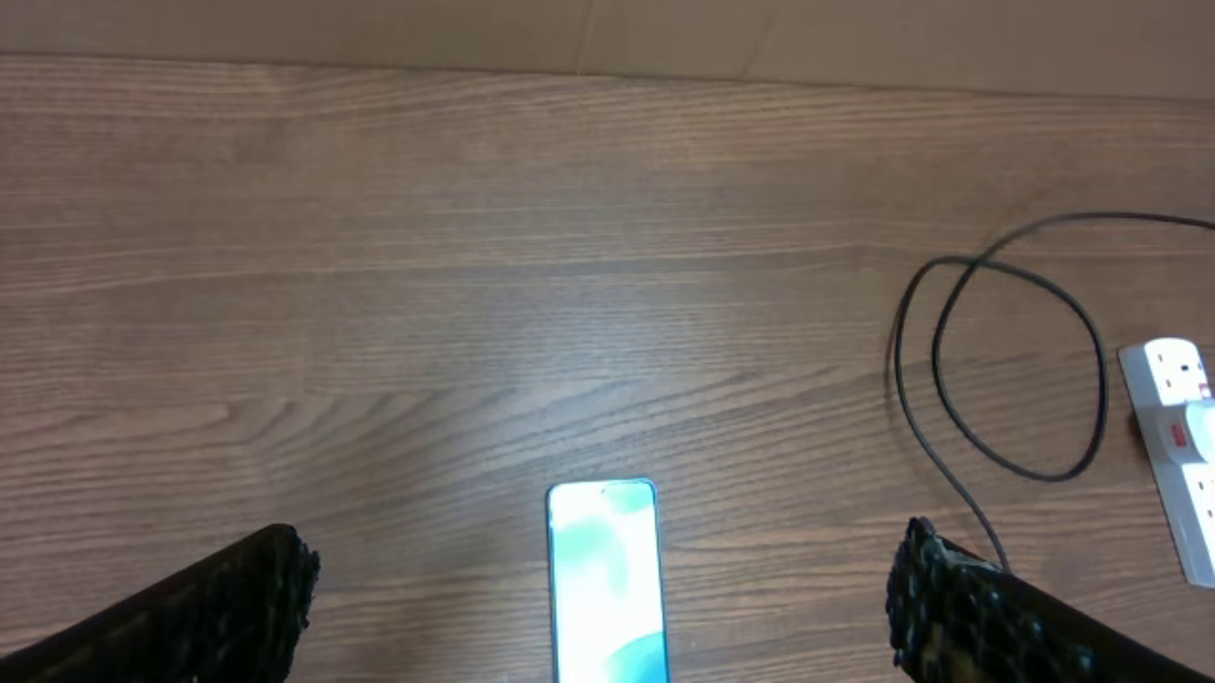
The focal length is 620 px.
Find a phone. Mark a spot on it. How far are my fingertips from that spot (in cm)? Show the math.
Where the fingertips would meet: pixel (602, 561), depth ≈ 9.5 cm
Phone: pixel (604, 562), depth ≈ 42.3 cm
Forward = object depth − fingertip depth = 42.3 − 9.5 = 32.8 cm
Right of the fingertips ≈ -0.2 cm
Down from the fingertips ≈ 11.7 cm
Straight-line distance = √(forward² + right² + down²) = √(32.8² + (-0.2)² + 11.7²) = 34.8 cm
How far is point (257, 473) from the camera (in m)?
0.398
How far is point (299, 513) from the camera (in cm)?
39.8
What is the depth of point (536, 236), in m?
0.473
